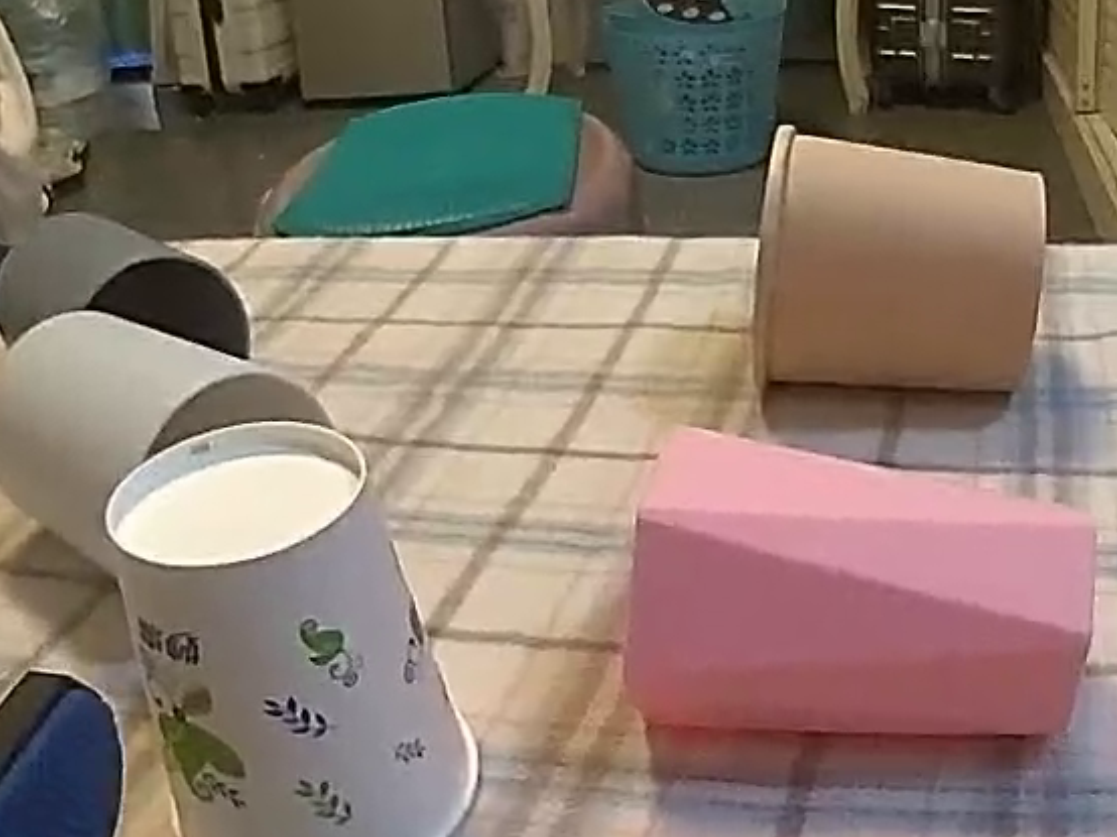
Q: Turn the image a quarter turn counterclockwise. Which of the paper cup seen at (301, 708) or the brown cup seen at (896, 263) would then be further right?
A: The paper cup
Q: If this photo were printed on thin paper and viewed from the back against a light, which side would the paper cup seen at (301, 708) be on, left or right?
A: Right
Q: If I add a logo on one half, which half makes it overlap the brown cup seen at (896, 263), left or right?
A: Right
Q: With y measured upward from the image's bottom edge, is the y of the paper cup seen at (301, 708) greater than the y of the brown cup seen at (896, 263)?
A: No
Q: Suppose the paper cup seen at (301, 708) leans over sideways onto the brown cup seen at (896, 263). Which side of the paper cup seen at (301, 708) should be propped, left or right, camera's view?
A: Right
Q: If a background remover erased everything farther away than the nearer of the paper cup seen at (301, 708) and the brown cup seen at (896, 263), would the paper cup seen at (301, 708) survive?
A: Yes
